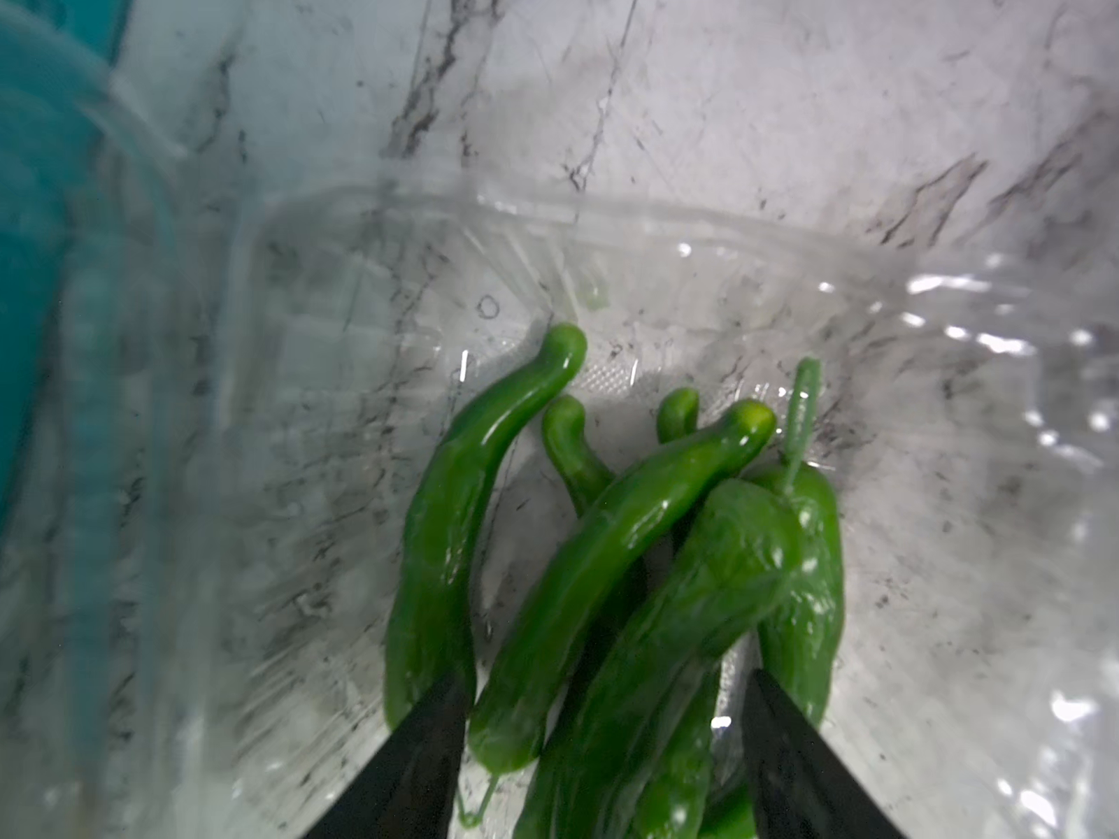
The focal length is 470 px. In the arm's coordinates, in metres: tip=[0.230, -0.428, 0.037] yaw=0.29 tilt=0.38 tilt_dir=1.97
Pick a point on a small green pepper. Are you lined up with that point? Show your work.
Small green pepper: at (739, 563)
Spot straight below the gripper: (590, 690)
Gap right in the image ≈ 0.026 m
Gap up in the image ≈ 0.029 m
Image right, in the arm's axes = (cos(yaw), sin(yaw)) = (cos(0.29), sin(0.29)) = (0.958, 0.286)
Image up, in the arm's axes = (-sin(yaw), cos(yaw)) = (-0.286, 0.958)
Move = gap right × image right + gap up × image up = 0.026 × (0.958, 0.286) + 0.029 × (-0.286, 0.958) = (0.017, 0.035) m
Target = tip + move = (0.230, -0.428) + (0.017, 0.035) = (0.247, -0.393) m
Length of the move = √(0.017² + 0.035²) = 0.039 m
Lined up (within 0.02 m)? 0.039 ≥ 0.02, so no
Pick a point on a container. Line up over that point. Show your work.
Container: at (995, 447)
Spot straight below the gripper: (590, 690)
Gap right in the image ≈ 0.091 m
Gap up in the image ≈ 0.044 m
Image right, in the arm's axes = (cos(yaw), sin(yaw)) = (cos(0.29), sin(0.29)) = (0.958, 0.286)
Image up, in the arm's axes = (-sin(yaw), cos(yaw)) = (-0.286, 0.958)
Move = gap right × image right + gap up × image up = 0.091 × (0.958, 0.286) + 0.044 × (-0.286, 0.958) = (0.075, 0.068) m
Target = tip + move = (0.230, -0.428) + (0.075, 0.068) = (0.305, -0.360) m
Length of the move = √(0.075² + 0.068²) = 0.101 m
Already lined up (within 0.02 m)? 0.101 ≥ 0.02, so no
